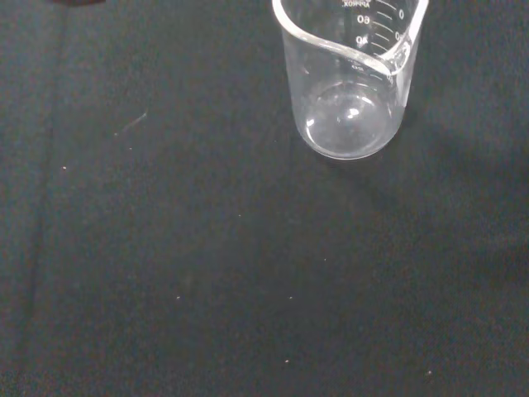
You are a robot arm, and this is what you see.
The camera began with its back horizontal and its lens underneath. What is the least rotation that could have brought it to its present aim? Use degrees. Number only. 27
